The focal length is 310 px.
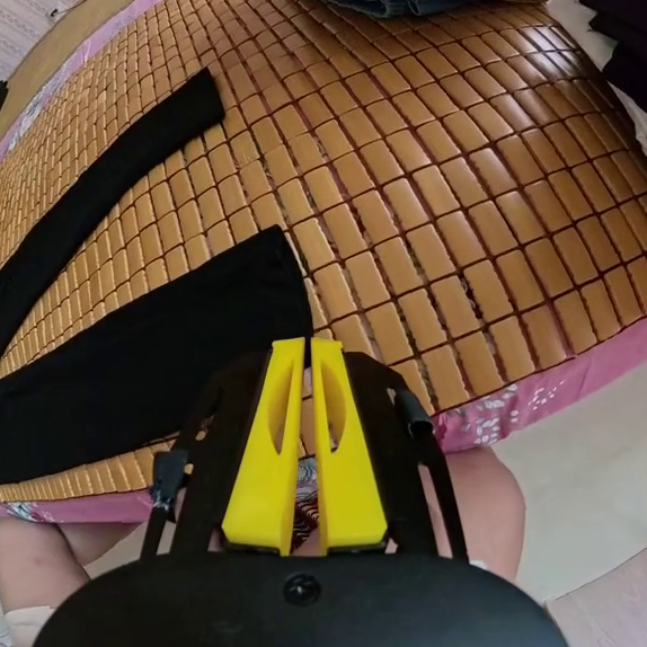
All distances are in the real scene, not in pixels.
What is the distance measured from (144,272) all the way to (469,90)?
327 millimetres

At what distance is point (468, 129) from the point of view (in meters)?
0.203

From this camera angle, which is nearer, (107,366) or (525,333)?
(525,333)

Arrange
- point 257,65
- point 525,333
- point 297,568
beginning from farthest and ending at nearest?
point 257,65
point 525,333
point 297,568

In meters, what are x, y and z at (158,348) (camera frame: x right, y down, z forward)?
(-0.143, 0.021, 0.250)

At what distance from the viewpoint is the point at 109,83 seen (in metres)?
0.358

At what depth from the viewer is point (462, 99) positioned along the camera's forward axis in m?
0.206

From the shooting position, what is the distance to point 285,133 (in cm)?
24.2

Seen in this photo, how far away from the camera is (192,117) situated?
27.0 centimetres

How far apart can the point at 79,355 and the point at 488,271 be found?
394 millimetres

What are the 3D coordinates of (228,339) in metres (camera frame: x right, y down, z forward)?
(-0.073, 0.012, 0.233)

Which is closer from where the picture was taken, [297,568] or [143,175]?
[297,568]

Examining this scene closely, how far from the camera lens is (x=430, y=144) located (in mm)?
210

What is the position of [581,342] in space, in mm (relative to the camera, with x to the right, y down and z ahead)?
(169, 10, 168)

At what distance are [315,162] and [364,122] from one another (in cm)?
5.4

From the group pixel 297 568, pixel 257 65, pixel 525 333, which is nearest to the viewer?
pixel 297 568

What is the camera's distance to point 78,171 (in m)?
0.345

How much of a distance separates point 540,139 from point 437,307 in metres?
0.160

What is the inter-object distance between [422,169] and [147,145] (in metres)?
0.287

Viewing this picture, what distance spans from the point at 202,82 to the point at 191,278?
0.239 m

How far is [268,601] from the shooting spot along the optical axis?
39 mm

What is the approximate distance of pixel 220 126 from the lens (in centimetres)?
26.2
